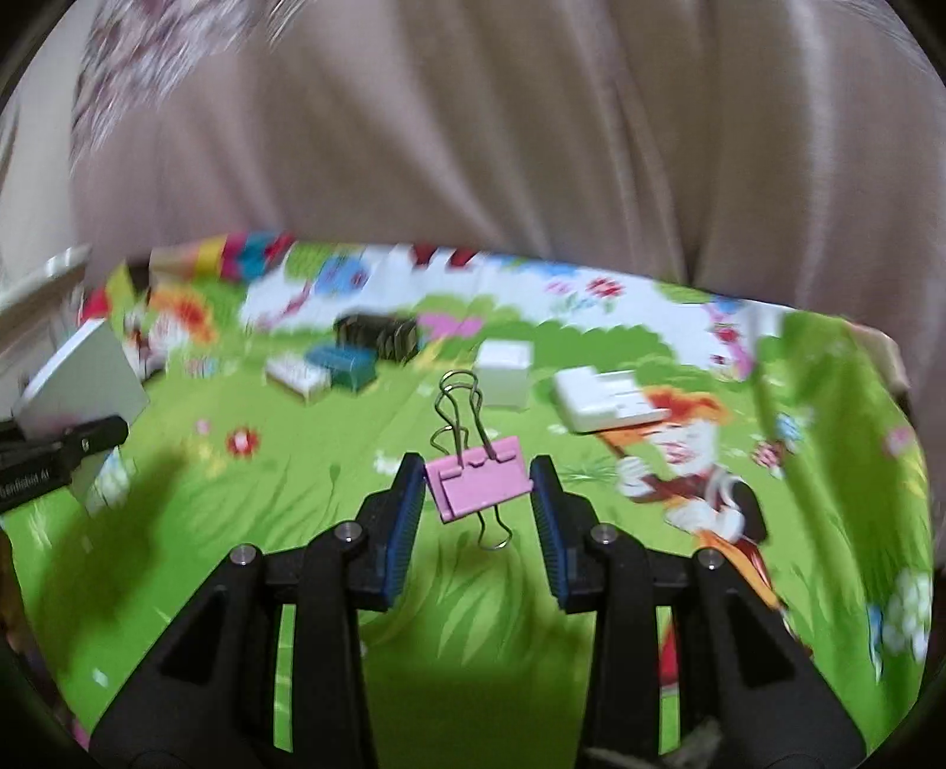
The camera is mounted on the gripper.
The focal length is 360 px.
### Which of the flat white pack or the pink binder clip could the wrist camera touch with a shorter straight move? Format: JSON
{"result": "the pink binder clip"}

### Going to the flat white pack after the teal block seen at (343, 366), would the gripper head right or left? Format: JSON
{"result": "right"}

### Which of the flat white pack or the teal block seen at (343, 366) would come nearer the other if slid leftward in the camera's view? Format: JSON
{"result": "the flat white pack"}

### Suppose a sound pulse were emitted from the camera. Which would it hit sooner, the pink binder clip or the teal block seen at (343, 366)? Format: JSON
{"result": "the pink binder clip"}

